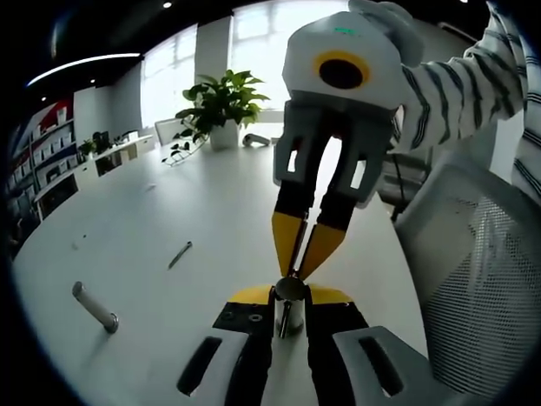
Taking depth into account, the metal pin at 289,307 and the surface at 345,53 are 15.3 centimeters apart.
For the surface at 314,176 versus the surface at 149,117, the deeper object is the surface at 149,117.
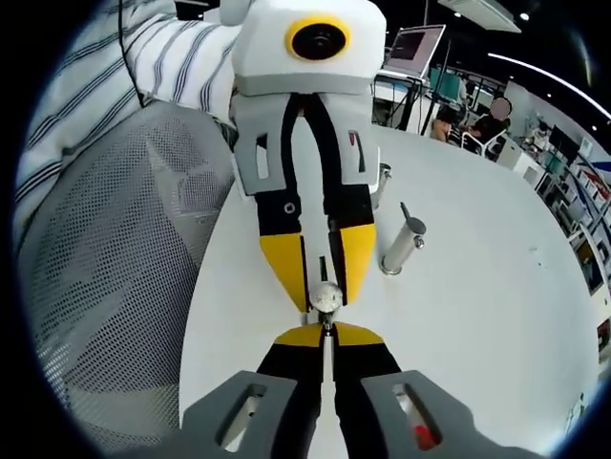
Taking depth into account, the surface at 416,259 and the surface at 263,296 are 17.0 centimeters apart.
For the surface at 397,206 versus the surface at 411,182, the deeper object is the surface at 411,182.
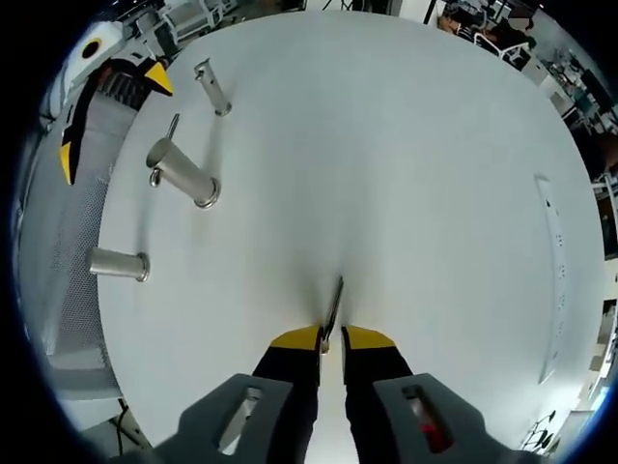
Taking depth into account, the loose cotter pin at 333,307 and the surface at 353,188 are 8.8 centimeters apart.
